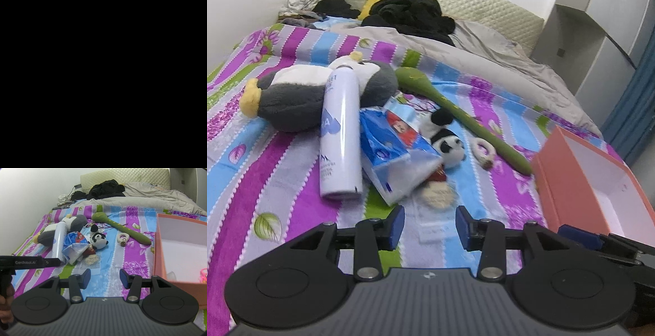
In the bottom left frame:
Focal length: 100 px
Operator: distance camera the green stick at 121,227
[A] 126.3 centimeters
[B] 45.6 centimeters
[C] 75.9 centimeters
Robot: [B] 45.6 centimeters
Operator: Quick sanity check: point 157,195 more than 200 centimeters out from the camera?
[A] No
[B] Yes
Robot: [A] No
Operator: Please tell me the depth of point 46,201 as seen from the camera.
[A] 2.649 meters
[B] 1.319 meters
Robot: [B] 1.319 meters
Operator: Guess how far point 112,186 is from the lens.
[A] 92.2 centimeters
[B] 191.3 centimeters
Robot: [A] 92.2 centimeters
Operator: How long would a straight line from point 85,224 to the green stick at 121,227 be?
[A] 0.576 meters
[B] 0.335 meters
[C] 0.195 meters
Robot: [C] 0.195 meters
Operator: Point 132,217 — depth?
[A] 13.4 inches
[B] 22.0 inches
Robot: [B] 22.0 inches
